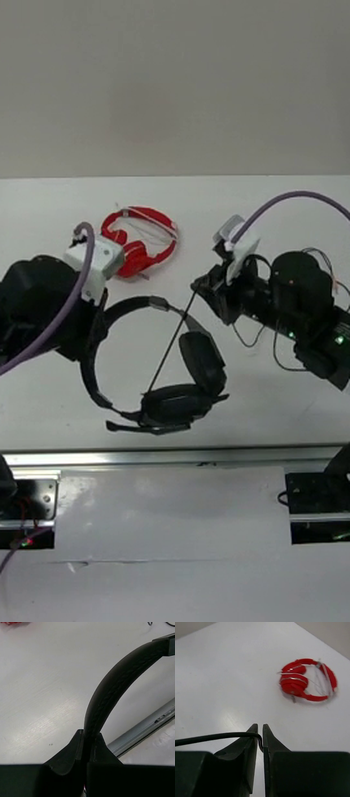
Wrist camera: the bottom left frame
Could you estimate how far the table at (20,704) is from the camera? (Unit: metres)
The table at (20,704) sits about 0.459 metres away.
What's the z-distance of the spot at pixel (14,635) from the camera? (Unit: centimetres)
Approximately 46.2 centimetres.
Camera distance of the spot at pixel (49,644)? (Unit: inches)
Somewhere near 18.2 inches.
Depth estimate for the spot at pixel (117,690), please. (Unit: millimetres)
Close to 102 millimetres.
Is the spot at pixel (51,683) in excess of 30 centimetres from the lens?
Yes
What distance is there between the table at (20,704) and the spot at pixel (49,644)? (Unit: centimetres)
My estimate is 16.7 centimetres.
